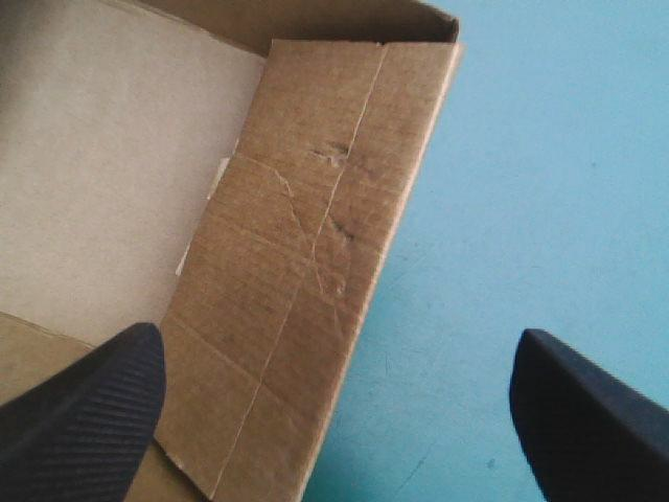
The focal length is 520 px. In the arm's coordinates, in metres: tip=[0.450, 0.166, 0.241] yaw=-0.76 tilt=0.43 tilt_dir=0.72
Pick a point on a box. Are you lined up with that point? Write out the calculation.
Box: pixel (210, 157)
Where the gripper would land: (330, 334)
Offset right in the picture ~ -0.060 m
Offset up in the picture ~ 0.075 m
Picture right, in the arm's axes = (cos(yaw), sin(yaw)) = (cos(-0.76), sin(-0.76)) = (0.725, -0.689)
Picture up, in the arm's axes = (-sin(yaw), cos(yaw)) = (0.689, 0.725)
Move = offset right * picture right + offset up * picture up = -0.060 * (0.725, -0.689) + 0.075 * (0.689, 0.725) = (0.008, 0.096) m
Goal = tip + move = (0.450, 0.166) + (0.008, 0.096) = (0.458, 0.262) m
Distance to move = sqrt(0.008**2 + 0.096**2) = 0.096 m
Lined up (within 0.02 m)? 0.096 >= 0.02, so no
